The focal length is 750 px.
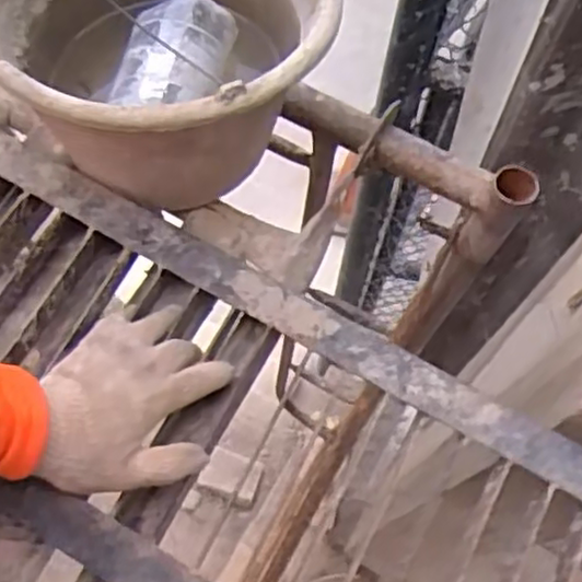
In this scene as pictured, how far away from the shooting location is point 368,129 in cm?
76.5

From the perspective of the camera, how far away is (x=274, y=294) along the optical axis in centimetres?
64.5

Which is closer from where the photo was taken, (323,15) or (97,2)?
(323,15)

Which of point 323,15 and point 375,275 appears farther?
point 375,275

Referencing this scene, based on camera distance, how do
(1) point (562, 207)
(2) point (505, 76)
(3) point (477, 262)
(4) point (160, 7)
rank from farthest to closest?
1. (1) point (562, 207)
2. (2) point (505, 76)
3. (3) point (477, 262)
4. (4) point (160, 7)

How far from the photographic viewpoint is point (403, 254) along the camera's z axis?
87.15 inches

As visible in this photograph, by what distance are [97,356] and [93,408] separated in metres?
0.045

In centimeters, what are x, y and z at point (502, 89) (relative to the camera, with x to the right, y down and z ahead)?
(35.7, -34.2, 127.2)

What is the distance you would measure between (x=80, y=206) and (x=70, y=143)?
0.199 feet

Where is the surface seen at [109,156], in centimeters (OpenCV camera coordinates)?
(-15.5, -11.5, 62.9)

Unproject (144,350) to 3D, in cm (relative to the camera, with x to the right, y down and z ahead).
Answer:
(-11.9, 4.8, 61.4)

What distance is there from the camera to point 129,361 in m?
0.598

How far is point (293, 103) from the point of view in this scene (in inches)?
30.77

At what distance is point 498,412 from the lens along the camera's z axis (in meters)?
0.634

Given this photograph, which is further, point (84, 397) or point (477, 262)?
point (477, 262)

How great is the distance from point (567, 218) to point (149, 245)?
102.1cm

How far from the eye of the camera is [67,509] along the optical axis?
0.579 m

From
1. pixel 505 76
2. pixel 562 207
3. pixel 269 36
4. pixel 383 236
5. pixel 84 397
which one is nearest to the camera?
pixel 84 397

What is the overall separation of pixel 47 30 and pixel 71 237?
0.643 feet

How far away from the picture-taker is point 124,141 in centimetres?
60.1

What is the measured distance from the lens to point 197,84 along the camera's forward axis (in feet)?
2.032

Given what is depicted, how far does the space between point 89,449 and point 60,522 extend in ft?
0.213

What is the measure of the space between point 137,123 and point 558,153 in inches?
38.80
